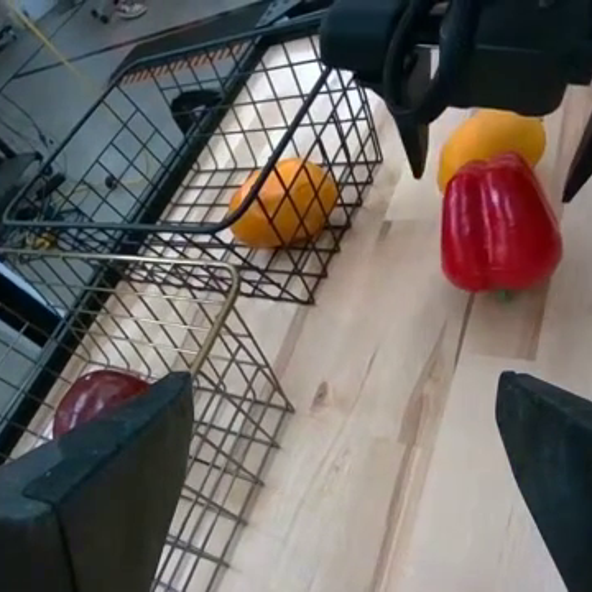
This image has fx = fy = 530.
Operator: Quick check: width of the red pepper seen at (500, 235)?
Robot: about 0.061 metres
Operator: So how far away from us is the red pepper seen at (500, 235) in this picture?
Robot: about 0.301 metres
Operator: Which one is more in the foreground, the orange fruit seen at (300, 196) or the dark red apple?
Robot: the dark red apple
